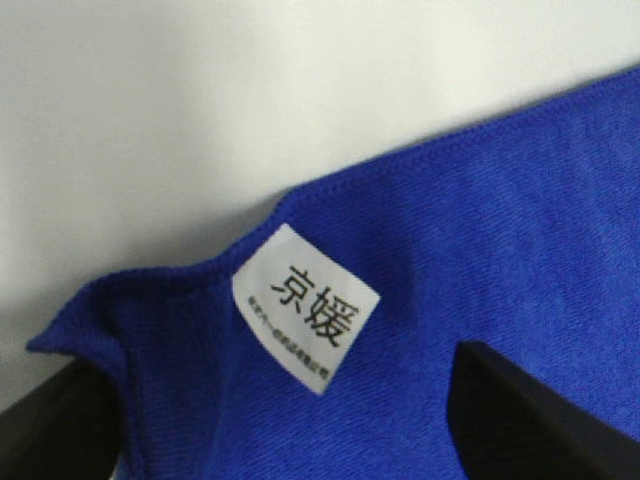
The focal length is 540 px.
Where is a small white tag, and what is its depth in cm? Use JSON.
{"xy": [302, 304], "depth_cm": 13.1}
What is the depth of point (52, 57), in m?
0.116
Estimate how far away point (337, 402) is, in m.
0.145
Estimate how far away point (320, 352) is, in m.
0.132
